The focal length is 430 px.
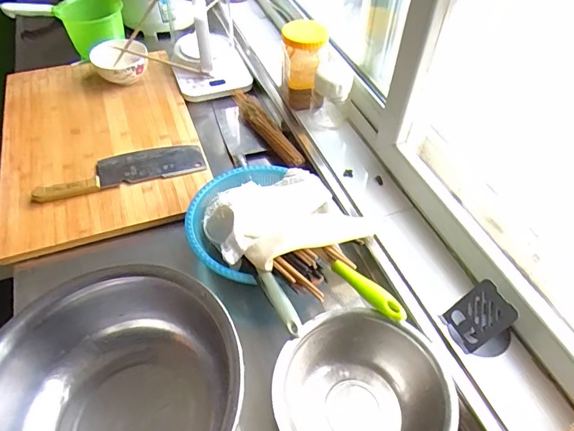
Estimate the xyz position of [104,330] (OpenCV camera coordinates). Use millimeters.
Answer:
(-205, 129, 481)

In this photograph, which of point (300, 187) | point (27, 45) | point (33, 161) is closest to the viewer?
point (300, 187)

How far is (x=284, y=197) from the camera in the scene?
2.217 ft

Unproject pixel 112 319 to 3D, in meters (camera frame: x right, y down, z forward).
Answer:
(-0.199, 0.118, 0.487)

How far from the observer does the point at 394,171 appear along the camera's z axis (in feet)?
2.400

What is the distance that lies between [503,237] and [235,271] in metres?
0.369

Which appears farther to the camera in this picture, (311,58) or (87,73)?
(87,73)

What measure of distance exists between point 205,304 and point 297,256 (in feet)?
0.600

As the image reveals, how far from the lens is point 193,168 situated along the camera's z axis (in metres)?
0.818

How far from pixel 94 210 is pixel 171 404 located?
1.396 feet

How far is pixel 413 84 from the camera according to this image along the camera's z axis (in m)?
0.644

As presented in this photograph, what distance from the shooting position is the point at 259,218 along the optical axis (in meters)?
0.649

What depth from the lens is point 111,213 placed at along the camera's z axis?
75.3 centimetres

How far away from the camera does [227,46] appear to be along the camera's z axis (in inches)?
40.74

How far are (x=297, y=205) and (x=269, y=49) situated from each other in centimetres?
77.1

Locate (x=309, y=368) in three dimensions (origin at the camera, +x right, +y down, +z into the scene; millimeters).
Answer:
(30, 205, 574)

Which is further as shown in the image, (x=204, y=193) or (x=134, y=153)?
(x=134, y=153)

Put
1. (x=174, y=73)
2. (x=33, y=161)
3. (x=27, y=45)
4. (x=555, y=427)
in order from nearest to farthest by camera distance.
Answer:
(x=555, y=427)
(x=33, y=161)
(x=174, y=73)
(x=27, y=45)

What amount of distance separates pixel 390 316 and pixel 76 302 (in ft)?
1.232

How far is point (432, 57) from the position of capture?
0.611m

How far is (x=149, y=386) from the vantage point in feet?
1.545

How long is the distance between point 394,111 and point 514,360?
401 mm
